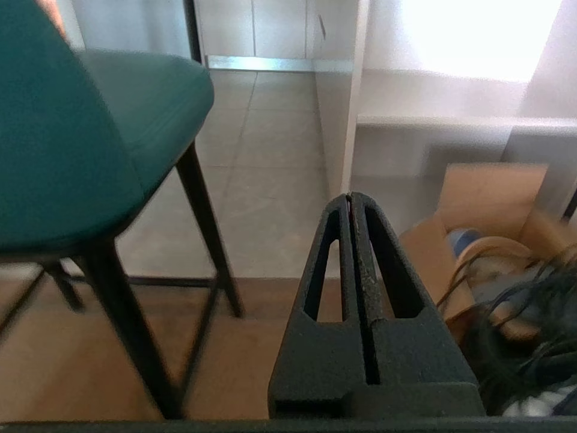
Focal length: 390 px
the cardboard box at (472,211) camera depth (inches): 36
the spot at pixel (145,125)-the spot at pixel (503,142) closer to camera: spot at pixel (145,125)
the spot at pixel (191,119) z-depth (inches): 20
